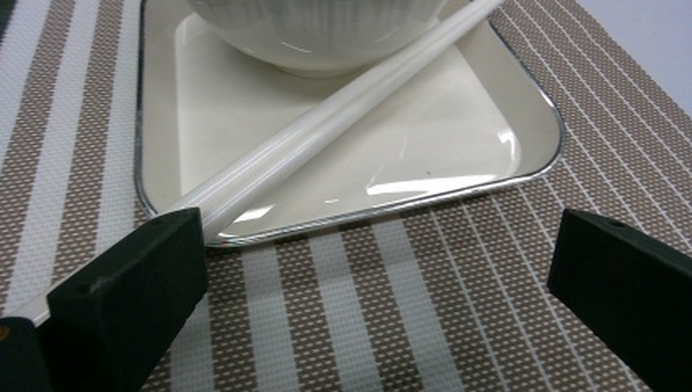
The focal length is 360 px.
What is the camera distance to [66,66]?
0.516ft

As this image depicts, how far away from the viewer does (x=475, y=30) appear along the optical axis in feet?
0.552

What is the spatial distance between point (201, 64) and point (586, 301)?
16.8cm

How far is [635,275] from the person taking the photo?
6.6cm

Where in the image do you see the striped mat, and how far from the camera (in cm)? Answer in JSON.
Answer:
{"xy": [456, 270], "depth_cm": 12.0}

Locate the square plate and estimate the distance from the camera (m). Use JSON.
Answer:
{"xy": [523, 105], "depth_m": 0.146}

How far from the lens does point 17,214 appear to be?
0.119m

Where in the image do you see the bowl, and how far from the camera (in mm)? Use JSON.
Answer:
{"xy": [319, 31], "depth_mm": 109}

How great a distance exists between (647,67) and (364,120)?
0.157m

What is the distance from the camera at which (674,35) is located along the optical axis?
0.200 meters

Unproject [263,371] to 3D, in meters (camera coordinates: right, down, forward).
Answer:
(-0.024, 0.050, 0.101)

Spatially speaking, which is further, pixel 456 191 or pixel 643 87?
pixel 643 87

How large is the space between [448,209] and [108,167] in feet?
0.419

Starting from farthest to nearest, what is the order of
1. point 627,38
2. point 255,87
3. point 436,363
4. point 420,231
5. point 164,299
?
1. point 627,38
2. point 255,87
3. point 420,231
4. point 436,363
5. point 164,299

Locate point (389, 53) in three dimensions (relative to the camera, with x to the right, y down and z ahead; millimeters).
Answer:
(16, -54, 132)

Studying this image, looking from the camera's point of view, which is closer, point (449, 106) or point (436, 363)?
point (436, 363)

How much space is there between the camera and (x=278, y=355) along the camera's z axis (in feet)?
0.338

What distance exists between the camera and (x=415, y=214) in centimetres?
13.0

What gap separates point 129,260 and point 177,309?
0.017 m

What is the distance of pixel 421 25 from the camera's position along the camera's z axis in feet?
0.417

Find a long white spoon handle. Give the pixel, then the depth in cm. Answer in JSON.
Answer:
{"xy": [327, 123], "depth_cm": 12.6}
